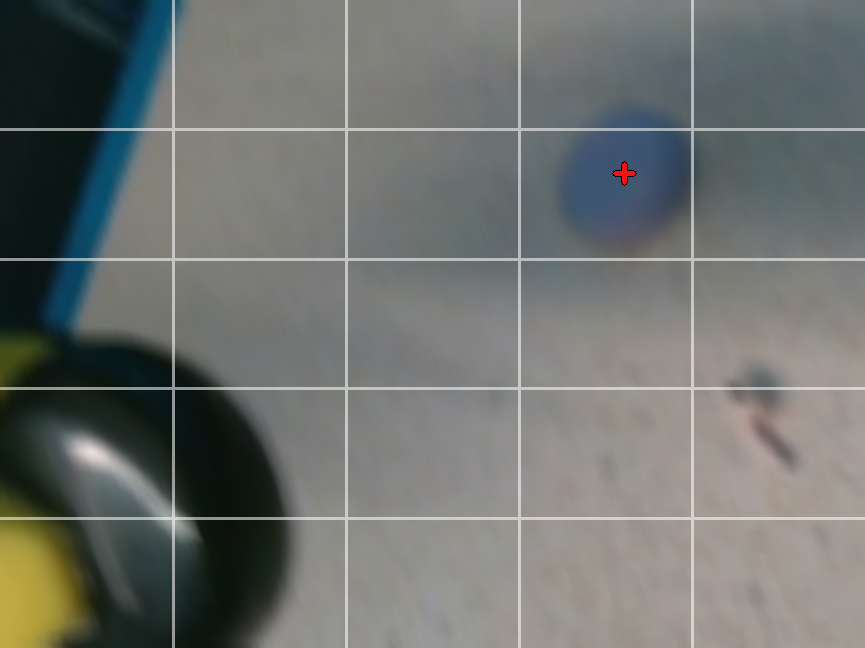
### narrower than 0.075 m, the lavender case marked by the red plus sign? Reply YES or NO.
YES

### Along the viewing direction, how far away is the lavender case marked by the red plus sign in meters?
Roughly 0.344 m.

